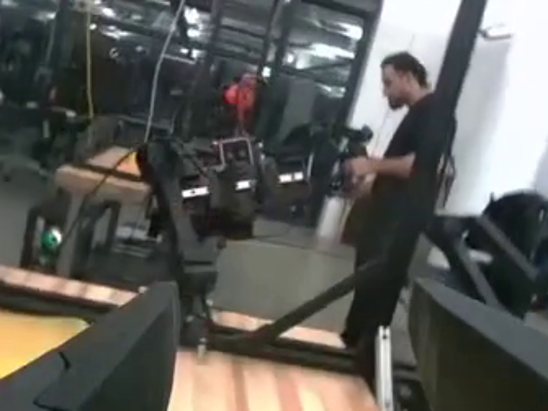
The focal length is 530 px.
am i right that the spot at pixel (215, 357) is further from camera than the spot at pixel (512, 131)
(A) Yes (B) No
B
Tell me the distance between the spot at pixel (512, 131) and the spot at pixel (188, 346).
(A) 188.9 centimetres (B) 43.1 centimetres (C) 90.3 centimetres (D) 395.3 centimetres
D
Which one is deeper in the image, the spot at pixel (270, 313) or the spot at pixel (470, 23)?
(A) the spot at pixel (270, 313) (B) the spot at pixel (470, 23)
A
